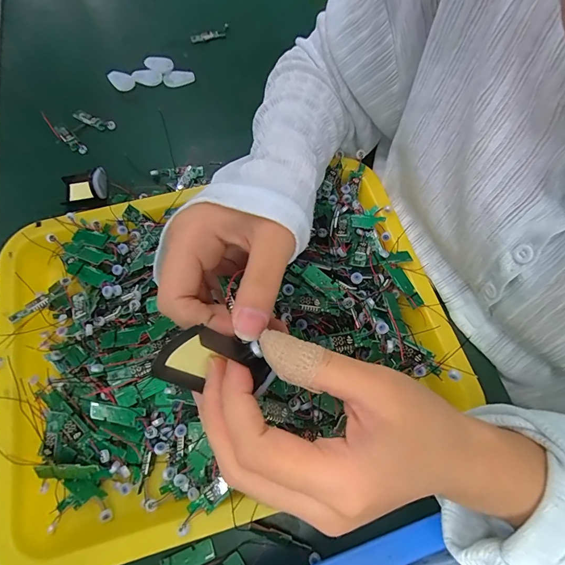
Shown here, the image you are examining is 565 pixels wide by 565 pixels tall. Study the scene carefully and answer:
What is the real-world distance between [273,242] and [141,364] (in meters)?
0.145

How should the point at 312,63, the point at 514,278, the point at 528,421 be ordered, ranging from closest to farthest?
1. the point at 528,421
2. the point at 514,278
3. the point at 312,63

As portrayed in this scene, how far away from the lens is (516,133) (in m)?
0.207

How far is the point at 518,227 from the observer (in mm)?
214

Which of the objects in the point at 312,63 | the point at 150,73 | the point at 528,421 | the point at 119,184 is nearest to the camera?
the point at 528,421

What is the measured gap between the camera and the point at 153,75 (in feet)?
1.383

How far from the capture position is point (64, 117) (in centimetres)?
39.6

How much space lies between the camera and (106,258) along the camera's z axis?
0.278 meters

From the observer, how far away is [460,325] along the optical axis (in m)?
0.292

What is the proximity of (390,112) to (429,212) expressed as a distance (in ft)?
0.292

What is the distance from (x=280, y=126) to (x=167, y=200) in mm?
133

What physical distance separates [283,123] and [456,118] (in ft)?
0.379

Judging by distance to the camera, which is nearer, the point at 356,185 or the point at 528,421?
the point at 528,421

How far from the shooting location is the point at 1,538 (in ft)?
0.674

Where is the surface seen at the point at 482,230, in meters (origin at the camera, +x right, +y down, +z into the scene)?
(0.131, -0.034, 0.233)

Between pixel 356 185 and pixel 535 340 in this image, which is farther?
pixel 356 185

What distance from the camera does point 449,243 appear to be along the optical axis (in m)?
0.273

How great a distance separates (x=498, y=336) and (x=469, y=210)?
112 mm

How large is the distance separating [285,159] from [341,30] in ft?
0.450

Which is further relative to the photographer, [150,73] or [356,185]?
[150,73]

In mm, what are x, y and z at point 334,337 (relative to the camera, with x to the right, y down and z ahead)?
(36, 38, 242)

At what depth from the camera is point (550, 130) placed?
0.191 m

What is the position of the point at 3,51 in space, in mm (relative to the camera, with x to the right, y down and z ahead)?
(-354, -292, 451)
